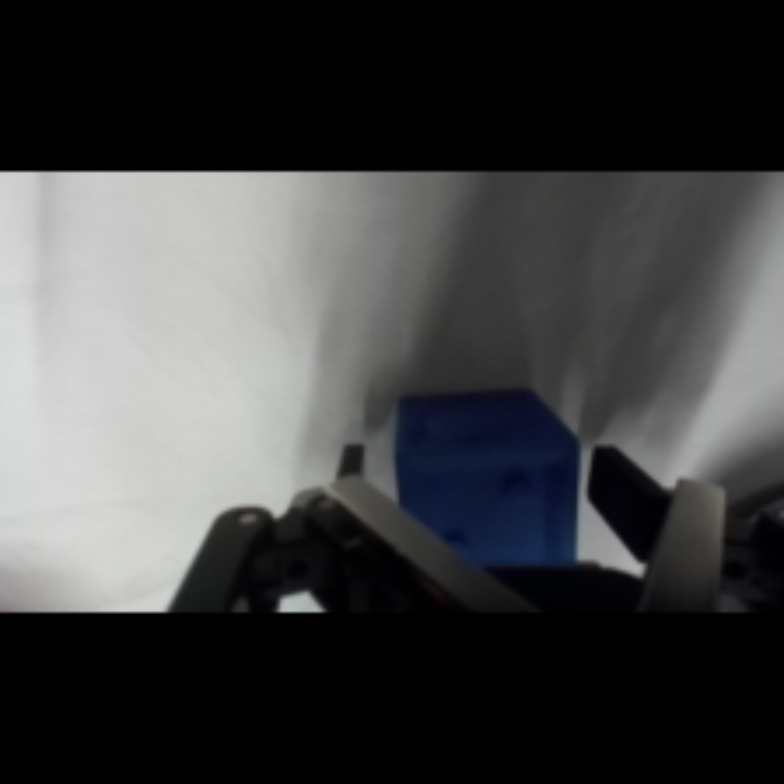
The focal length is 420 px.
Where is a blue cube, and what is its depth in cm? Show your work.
Pixel: (495, 474)
Edge pixels: (400, 479), (575, 479)
Size in pixels = 575 − 400 = 175 px
Actual size ≈ 5.3 cm
Distance = focal length × actual size ÷ size in pixels = 420 × 5.3 ÷ 175 = 12.7 cm
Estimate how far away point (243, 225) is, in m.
0.160
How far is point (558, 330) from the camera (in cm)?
16.5
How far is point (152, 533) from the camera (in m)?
0.197
